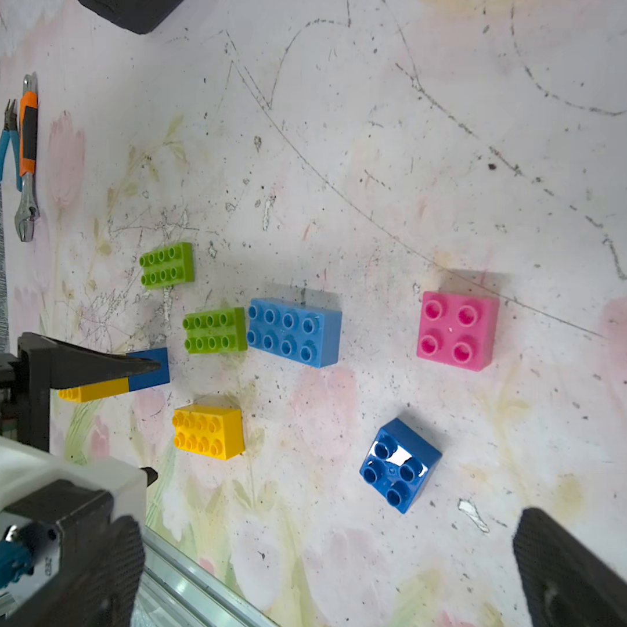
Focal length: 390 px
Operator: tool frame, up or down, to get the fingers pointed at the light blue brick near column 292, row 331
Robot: Down.
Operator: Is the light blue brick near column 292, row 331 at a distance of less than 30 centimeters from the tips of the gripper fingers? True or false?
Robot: True.
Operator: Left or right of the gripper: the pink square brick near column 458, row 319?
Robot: Right.
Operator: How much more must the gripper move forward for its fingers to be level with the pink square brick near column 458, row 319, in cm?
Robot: Approx. 9.8 centimeters.
